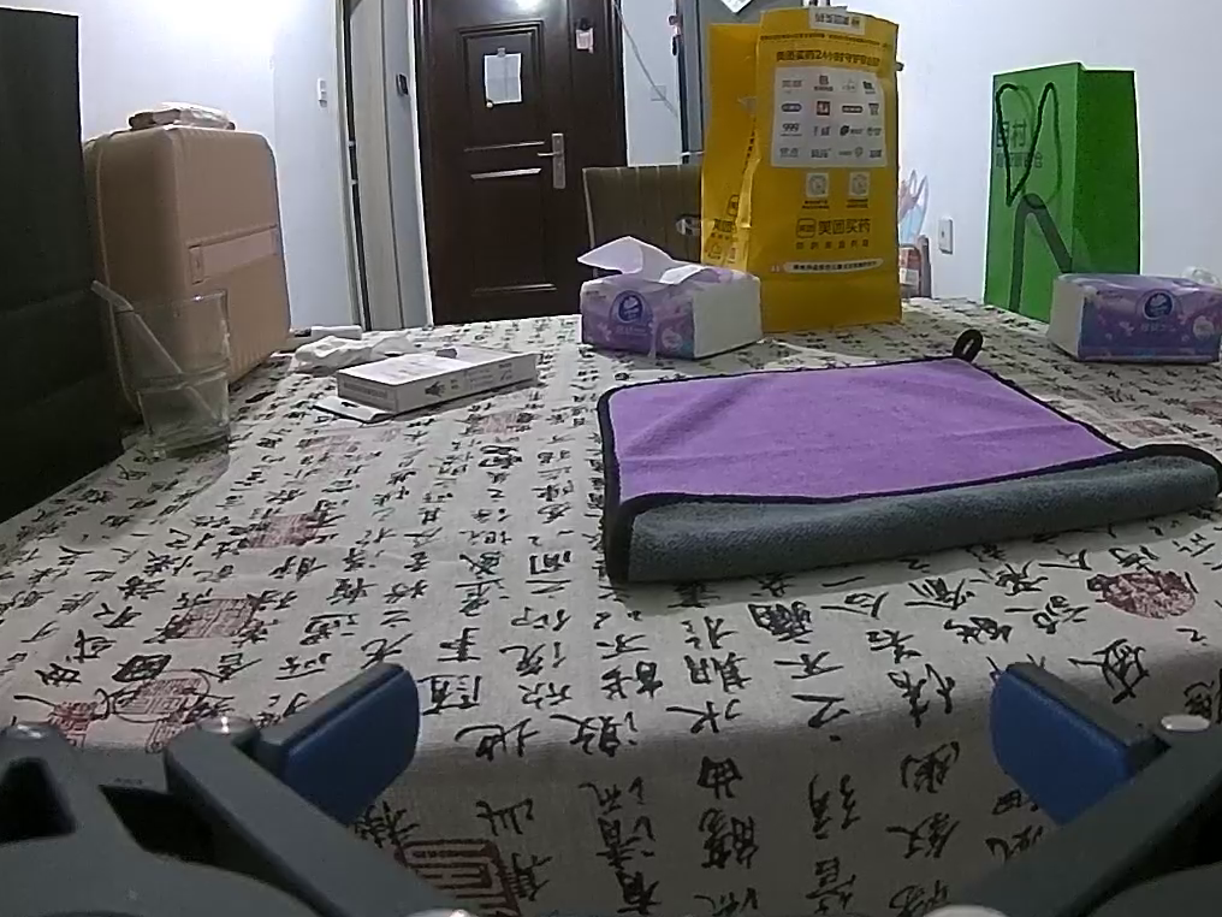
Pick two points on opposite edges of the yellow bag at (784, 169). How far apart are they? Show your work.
True size ≈ 19.5 cm
Endpoints: (701, 170), (897, 169)
Size in the image = √((897 − 701)² + (170 − 169)²) = 196 px
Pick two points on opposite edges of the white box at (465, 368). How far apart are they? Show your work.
True size ≈ 15.6 cm
Endpoints: (342, 397), (536, 352)
Size in the image = √((536 − 342)² + (397 − 352)²) = 199 px
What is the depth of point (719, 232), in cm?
88.6
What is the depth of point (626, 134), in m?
4.68
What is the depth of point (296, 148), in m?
2.91
